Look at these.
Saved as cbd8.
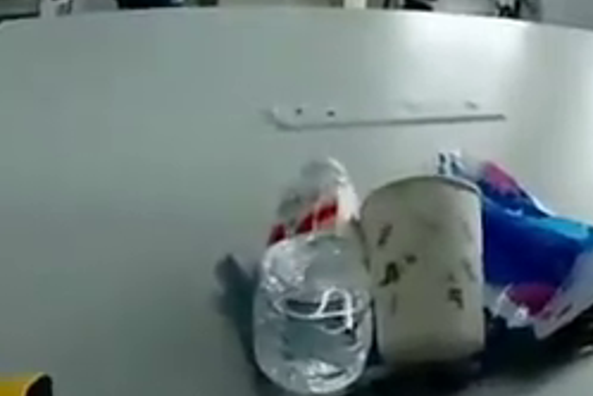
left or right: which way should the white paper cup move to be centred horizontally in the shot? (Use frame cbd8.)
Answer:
left
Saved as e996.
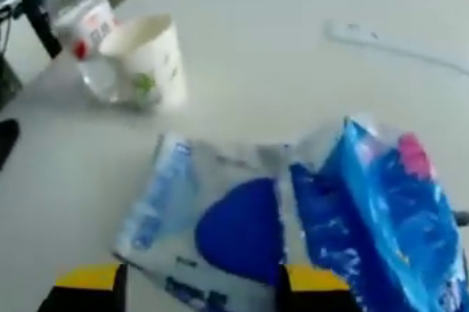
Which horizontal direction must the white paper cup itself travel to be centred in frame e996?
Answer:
right
